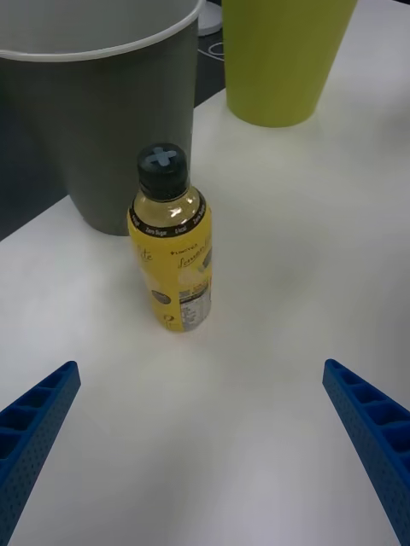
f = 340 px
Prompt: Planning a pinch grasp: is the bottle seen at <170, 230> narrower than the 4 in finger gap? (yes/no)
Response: Yes

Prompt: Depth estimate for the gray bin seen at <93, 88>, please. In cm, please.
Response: 25.0 cm

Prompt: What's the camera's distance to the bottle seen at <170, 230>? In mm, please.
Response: 226 mm

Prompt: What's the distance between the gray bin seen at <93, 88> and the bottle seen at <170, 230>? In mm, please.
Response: 128 mm

